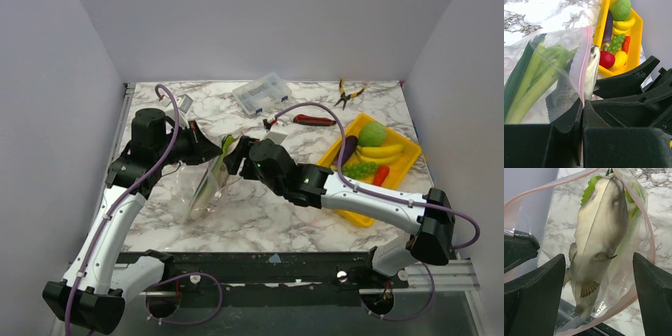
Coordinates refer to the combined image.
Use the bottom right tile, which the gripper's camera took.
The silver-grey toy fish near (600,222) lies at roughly 0.14 meters from the camera.
